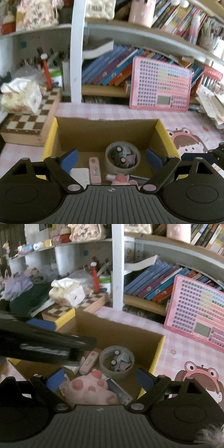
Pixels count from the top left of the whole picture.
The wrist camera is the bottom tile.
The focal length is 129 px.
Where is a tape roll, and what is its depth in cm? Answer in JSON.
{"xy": [117, 372], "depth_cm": 26.6}
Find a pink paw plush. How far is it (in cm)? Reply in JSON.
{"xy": [90, 389], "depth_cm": 21.0}
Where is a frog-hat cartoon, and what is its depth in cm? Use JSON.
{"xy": [203, 379], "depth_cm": 27.0}
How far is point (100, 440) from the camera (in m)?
0.036
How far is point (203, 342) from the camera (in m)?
0.370
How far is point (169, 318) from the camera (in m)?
0.424
